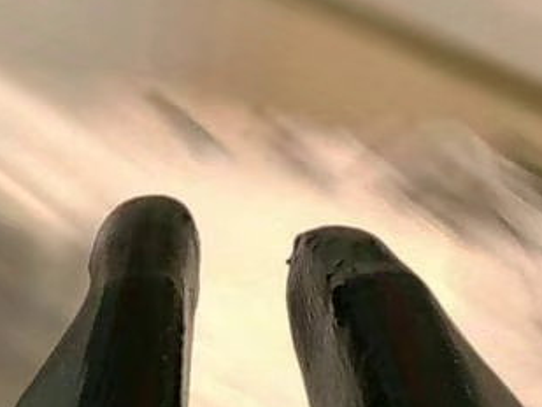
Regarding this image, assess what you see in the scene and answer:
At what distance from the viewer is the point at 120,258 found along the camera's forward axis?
7.7 centimetres

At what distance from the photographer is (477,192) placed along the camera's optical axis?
0.280 metres

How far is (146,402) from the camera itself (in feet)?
0.198

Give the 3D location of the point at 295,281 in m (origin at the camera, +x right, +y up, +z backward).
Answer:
(0.003, -0.011, -0.100)

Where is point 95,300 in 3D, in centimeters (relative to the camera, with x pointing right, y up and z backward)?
(-1.8, -1.0, -7.2)

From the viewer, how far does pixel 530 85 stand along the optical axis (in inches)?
14.71

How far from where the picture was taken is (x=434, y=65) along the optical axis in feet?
1.337

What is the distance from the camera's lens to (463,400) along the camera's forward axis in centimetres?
6.5

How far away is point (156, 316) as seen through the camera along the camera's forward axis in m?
0.068

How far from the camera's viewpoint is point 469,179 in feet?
0.928

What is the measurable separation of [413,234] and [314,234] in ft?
0.533

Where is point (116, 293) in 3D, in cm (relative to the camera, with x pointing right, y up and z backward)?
(-1.6, -0.9, -7.1)

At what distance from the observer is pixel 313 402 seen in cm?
9.1
